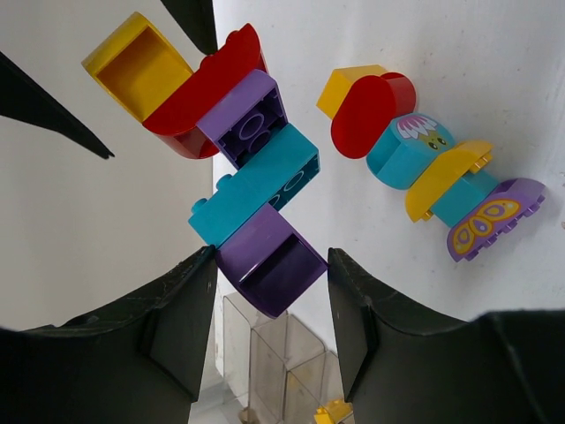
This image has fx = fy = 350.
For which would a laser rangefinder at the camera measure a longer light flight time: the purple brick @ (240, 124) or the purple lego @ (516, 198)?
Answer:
the purple lego
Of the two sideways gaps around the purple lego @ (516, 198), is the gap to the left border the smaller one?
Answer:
no
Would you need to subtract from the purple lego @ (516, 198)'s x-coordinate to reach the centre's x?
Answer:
yes
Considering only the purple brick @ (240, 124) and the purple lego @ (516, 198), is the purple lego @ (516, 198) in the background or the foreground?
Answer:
the background
